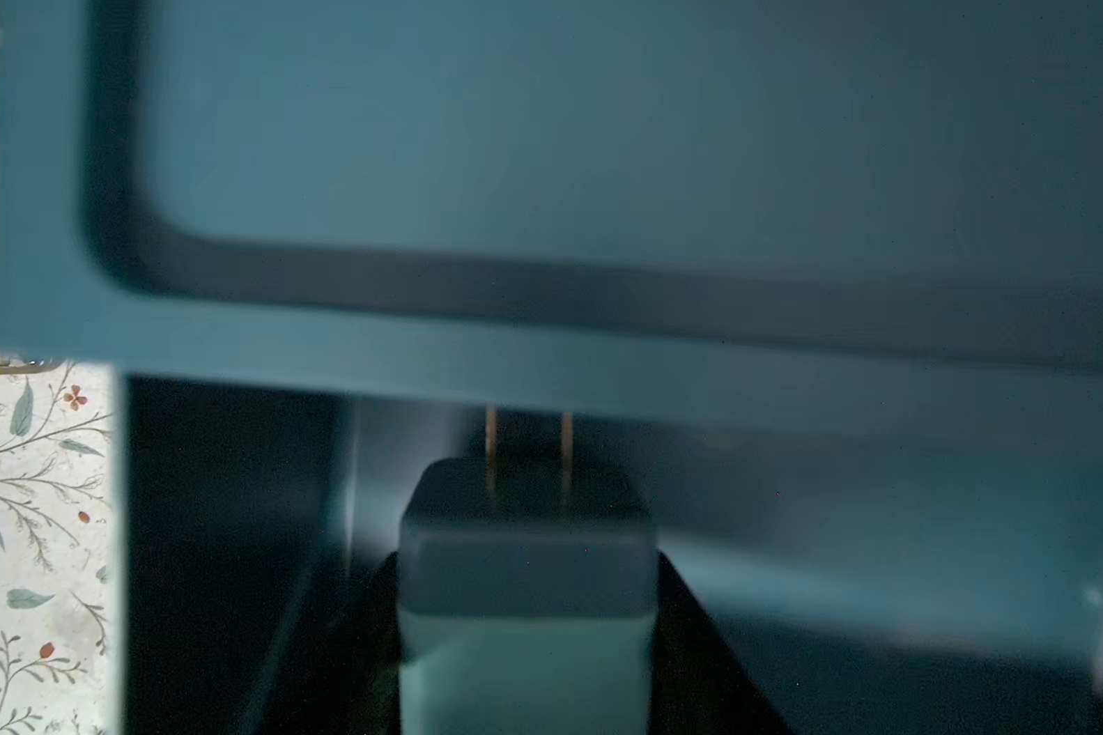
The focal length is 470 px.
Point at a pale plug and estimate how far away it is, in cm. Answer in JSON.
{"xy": [525, 595], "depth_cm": 6.9}
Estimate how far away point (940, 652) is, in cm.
11.1
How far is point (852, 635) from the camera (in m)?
0.11
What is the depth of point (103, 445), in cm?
28.3
